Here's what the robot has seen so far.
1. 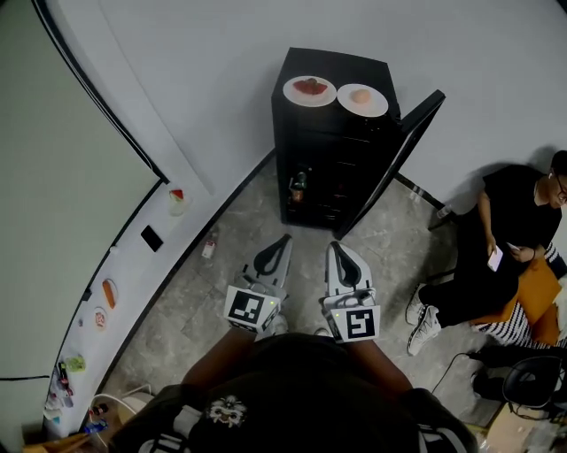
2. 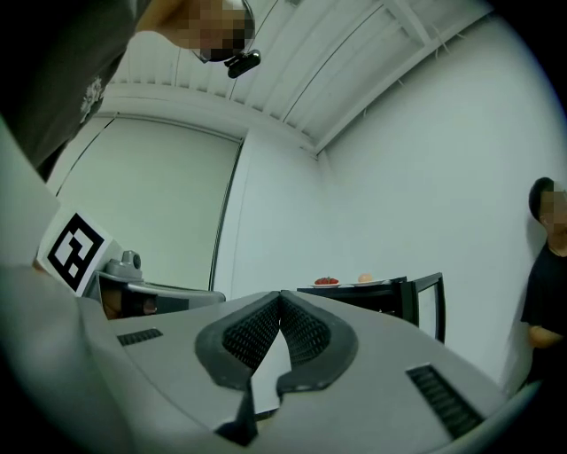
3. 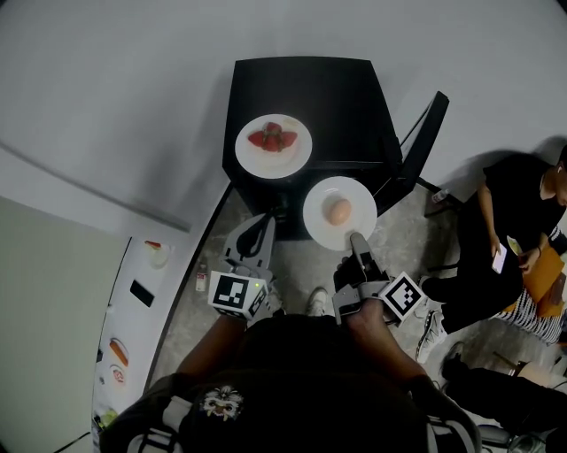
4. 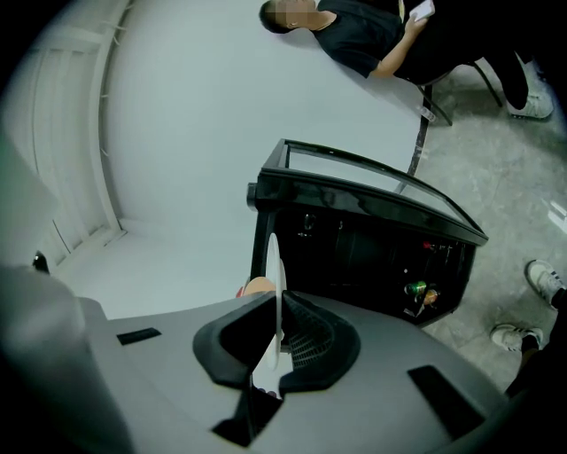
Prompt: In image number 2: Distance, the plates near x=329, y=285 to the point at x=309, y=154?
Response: I get 1734 mm.

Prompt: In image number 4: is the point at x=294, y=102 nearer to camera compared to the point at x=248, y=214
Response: yep

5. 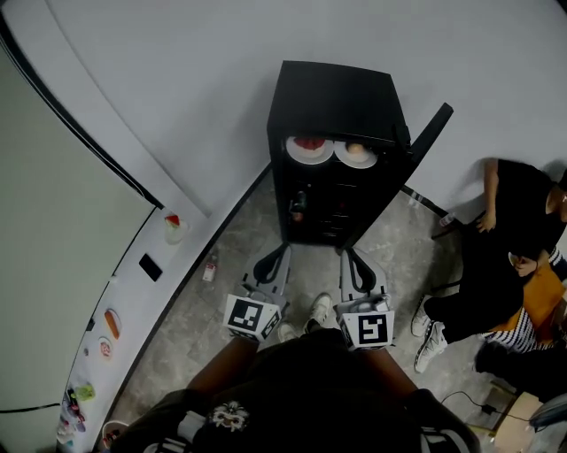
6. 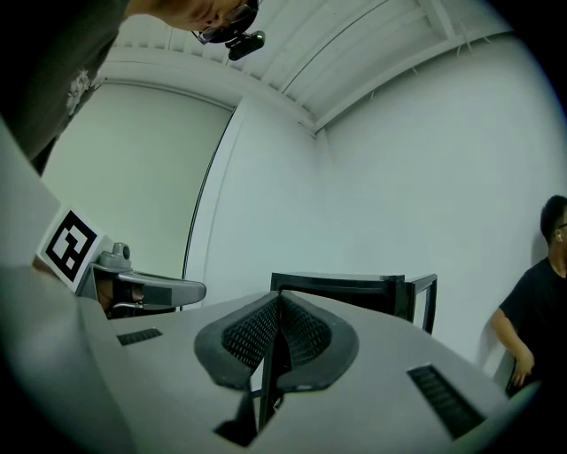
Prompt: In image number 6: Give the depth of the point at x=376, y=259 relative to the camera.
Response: That's 826 mm.

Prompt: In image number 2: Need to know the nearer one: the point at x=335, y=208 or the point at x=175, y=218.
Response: The point at x=175, y=218 is nearer.

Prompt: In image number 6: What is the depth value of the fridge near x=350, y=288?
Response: Looks like 316 mm.

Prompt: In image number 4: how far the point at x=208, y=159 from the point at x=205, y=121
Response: It's about 245 mm.

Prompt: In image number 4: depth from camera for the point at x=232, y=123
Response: Looks like 645 mm.

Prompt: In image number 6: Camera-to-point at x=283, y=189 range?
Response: Close to 1053 mm.

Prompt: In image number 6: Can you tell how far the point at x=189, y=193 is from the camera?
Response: That's 869 mm.

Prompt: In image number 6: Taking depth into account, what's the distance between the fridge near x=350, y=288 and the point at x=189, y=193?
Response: It comes to 1108 mm.

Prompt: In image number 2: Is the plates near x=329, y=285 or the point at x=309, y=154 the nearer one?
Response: The closer one is the plates near x=329, y=285.

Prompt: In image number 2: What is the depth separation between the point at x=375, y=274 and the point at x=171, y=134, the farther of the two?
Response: The point at x=171, y=134 is 138 mm farther back.

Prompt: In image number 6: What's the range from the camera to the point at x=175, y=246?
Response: Looks like 763 mm.

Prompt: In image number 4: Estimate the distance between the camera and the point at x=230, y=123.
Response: About 644 mm from the camera.

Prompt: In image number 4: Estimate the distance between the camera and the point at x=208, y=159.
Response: About 746 mm.

